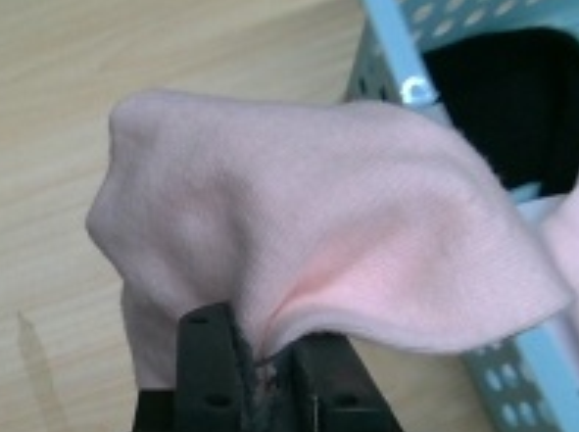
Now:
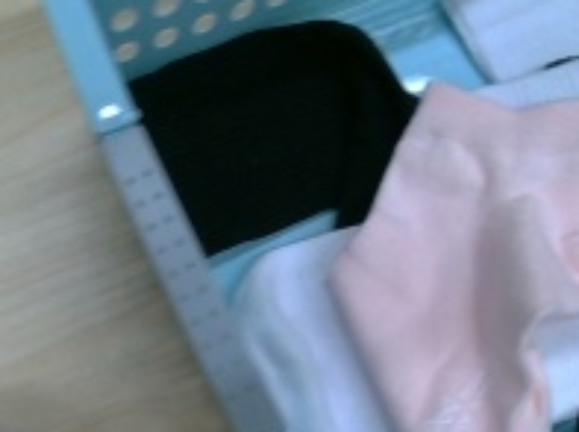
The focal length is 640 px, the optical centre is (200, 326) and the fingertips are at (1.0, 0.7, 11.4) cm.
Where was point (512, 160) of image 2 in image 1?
out of view
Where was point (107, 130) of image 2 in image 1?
[416, 105]
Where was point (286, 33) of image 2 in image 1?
[506, 37]
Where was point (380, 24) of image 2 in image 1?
out of view
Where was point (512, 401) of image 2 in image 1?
out of view
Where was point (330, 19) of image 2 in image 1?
[544, 25]
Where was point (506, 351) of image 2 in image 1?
out of view
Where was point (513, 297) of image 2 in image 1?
out of view
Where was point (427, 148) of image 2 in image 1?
out of view
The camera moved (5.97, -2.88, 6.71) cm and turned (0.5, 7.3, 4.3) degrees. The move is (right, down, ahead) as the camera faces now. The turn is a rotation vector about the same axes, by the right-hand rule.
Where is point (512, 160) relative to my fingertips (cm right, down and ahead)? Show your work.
Same point in image 1: out of view, so can't triangulate
Depth ≈ 21.1 cm
Right of the camera = (x - centre x) · depth / focal length = (512 - 200) · 21.1 / 640 = 10.3 cm
Down from the camera = (y - centre y) · depth / focal length = (160 - 326) · 21.1 / 640 = -5.5 cm
From the fingertips = (right, down, depth) - fingertips = (10.3, -5.5, 21.1) - (1.0, 0.7, 11.4) = (9.3, -6.2, 9.7) cm
Between the fingers? no
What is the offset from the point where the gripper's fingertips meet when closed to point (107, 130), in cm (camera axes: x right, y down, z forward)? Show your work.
Same point in image 1: (416, 105)
Lens distortion: small
Corrected for the turn = (416, 105) rotated by (-0.5, -7.3, -4.3) degrees = (312, 106)
Parallax in x = 312 - 107 = 205 px
Pixels from centre = 312 - 200 = 112 px
Depth = (focal length · move right - pixels from centre · move ahead) / parallax = (640 · 5.97 - 112 · 6.71) / 205 = (3820.8 - 751.52) / 205 = 3069.28 / 205 = 15.0 cm
Right of the camera = (x - centre x) · depth / focal length = (107 - 200) · 15.0 / 640 = -2.2 cm
Down from the camera = (y - centre y) · depth / focal length = (130 - 326) · 15.0 / 640 = -4.6 cm
From the fingertips = (right, down, depth) - fingertips = (-2.2, -4.6, 15.0) - (1.0, 0.7, 11.4) = (-3.2, -5.3, 3.6) cm
Between the fingers? no
